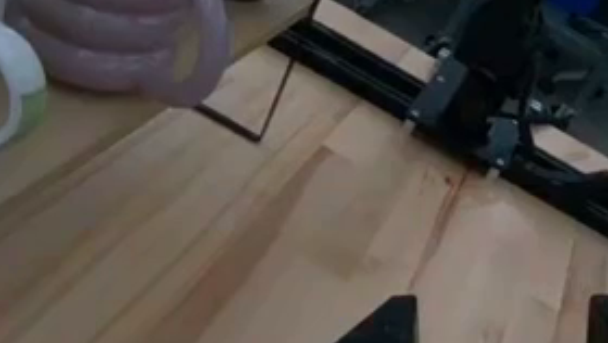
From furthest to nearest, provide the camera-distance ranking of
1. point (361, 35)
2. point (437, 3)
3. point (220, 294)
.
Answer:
point (437, 3) → point (361, 35) → point (220, 294)

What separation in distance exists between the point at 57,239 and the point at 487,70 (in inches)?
17.09

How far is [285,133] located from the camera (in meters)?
0.700

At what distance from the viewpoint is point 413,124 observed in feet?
2.557

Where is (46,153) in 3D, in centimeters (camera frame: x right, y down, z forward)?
(-12.1, -0.8, 37.1)

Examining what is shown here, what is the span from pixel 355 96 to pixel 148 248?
0.337 m

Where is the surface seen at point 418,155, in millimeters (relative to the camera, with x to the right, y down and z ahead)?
(123, -18, 748)

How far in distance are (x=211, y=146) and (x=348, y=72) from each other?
0.221 m

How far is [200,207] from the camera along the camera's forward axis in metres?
0.589

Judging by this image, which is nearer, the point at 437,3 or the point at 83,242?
the point at 83,242

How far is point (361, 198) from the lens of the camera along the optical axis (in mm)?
663

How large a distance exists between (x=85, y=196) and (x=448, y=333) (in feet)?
0.977

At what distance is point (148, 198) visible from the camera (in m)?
0.578

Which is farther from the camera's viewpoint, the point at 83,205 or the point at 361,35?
the point at 361,35

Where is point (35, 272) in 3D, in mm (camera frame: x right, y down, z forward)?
(-170, 67, 496)

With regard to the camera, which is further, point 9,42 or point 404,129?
point 404,129

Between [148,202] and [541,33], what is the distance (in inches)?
16.14

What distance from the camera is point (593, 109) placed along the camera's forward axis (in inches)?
115.32

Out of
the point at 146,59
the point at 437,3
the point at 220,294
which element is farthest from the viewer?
the point at 437,3

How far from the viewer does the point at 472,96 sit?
754 millimetres

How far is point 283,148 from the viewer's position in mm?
683

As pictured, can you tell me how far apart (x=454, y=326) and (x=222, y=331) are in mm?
194

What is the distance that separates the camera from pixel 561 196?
2.482ft
